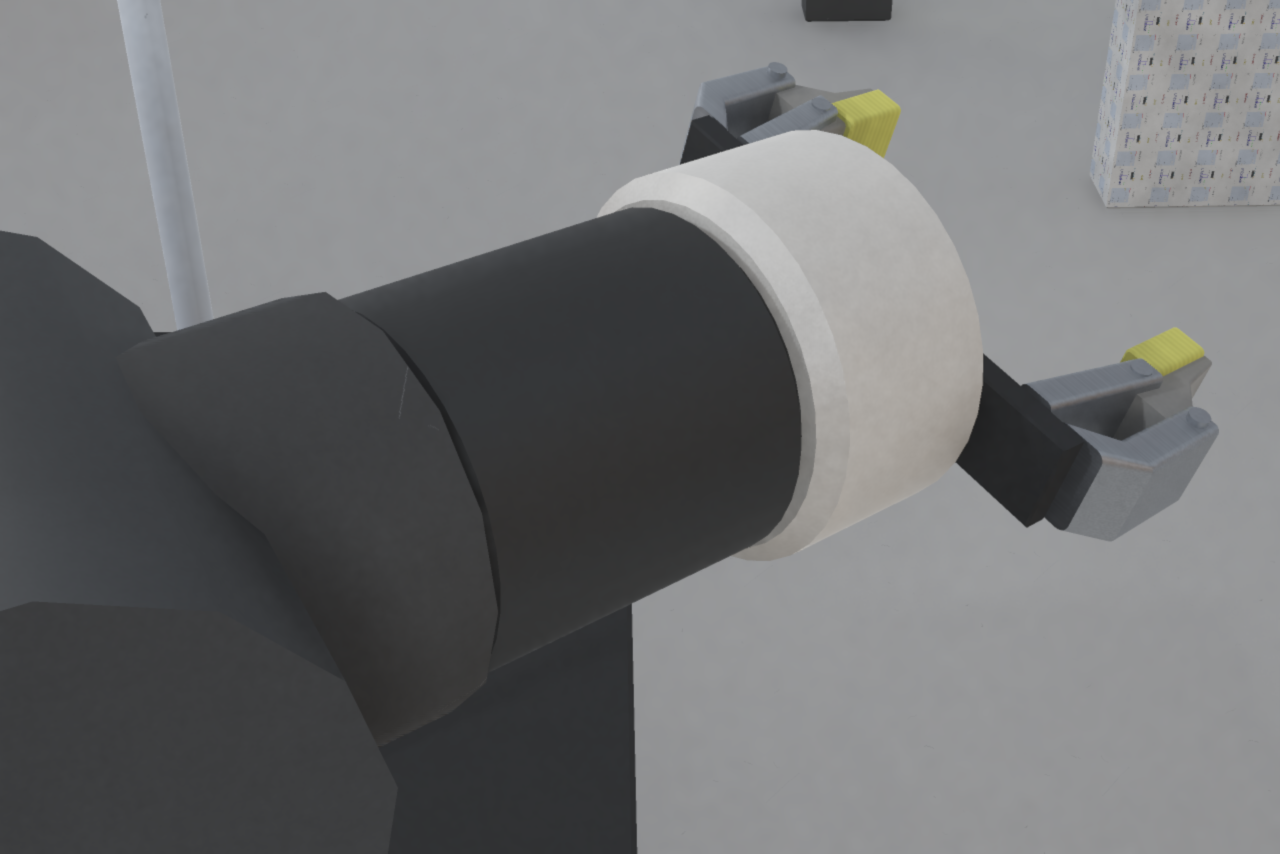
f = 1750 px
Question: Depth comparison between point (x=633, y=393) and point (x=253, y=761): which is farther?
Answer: Point (x=633, y=393)

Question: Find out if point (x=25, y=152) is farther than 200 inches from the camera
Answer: No

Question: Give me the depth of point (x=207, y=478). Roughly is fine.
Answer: 10 inches

